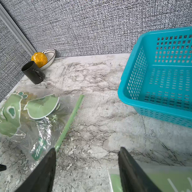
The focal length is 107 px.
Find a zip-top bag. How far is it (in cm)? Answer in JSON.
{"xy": [37, 108], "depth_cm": 33.3}
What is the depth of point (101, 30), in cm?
51.4
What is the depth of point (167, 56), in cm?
35.4
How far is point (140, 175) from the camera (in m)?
0.068
